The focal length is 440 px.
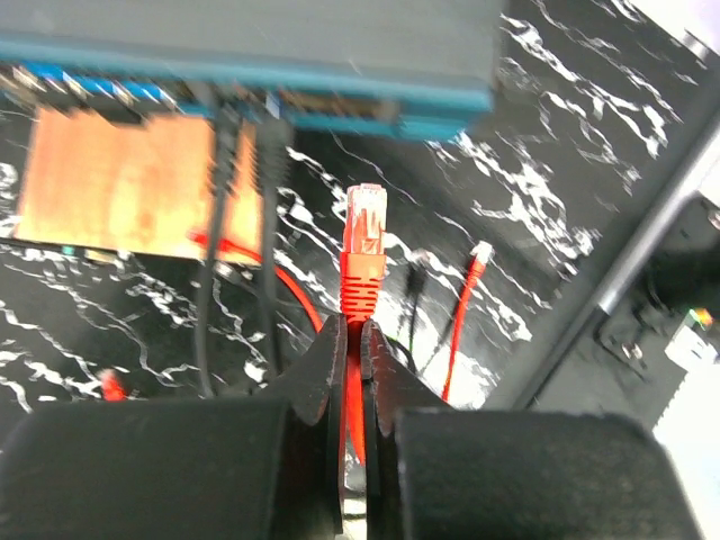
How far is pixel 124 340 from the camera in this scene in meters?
0.407

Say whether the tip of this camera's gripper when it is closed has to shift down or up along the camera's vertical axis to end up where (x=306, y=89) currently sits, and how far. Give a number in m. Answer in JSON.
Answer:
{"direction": "up", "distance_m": 0.076}

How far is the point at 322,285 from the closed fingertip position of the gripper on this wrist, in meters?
0.281

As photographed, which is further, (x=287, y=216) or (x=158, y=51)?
(x=287, y=216)

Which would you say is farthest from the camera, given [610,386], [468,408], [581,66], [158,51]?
[581,66]

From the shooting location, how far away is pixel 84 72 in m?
0.131

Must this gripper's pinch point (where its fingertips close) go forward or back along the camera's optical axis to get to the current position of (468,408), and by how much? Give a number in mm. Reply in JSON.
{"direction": "back", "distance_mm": 74}

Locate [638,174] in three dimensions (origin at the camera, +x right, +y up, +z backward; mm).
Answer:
(301, 108, -472)

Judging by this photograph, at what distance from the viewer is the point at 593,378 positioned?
1.450 ft

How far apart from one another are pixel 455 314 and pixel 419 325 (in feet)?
0.126

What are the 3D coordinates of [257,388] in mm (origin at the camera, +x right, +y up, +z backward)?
(-20, -22, -86)

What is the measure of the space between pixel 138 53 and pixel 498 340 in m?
0.395

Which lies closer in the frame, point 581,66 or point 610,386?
point 610,386

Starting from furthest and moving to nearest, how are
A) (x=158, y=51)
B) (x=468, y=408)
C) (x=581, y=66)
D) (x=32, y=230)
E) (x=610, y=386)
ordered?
(x=581, y=66) > (x=610, y=386) > (x=32, y=230) > (x=158, y=51) > (x=468, y=408)

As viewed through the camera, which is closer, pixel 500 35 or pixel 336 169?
pixel 500 35

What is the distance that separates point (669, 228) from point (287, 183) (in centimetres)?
40.4

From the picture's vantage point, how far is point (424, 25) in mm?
132

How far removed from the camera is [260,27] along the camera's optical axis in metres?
0.129

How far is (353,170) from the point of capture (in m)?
0.442

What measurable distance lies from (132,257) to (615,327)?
1.588 ft

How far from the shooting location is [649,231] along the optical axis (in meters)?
0.466

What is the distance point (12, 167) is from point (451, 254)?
1.414 feet

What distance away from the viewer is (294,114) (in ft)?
0.525

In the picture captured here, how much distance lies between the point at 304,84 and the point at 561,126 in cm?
42.1

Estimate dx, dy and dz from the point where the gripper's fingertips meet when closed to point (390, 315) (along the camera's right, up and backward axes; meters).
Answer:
(0.031, -0.021, -0.283)

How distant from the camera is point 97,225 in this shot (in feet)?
1.326

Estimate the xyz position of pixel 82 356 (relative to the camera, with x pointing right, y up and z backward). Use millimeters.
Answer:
(-258, -76, -402)
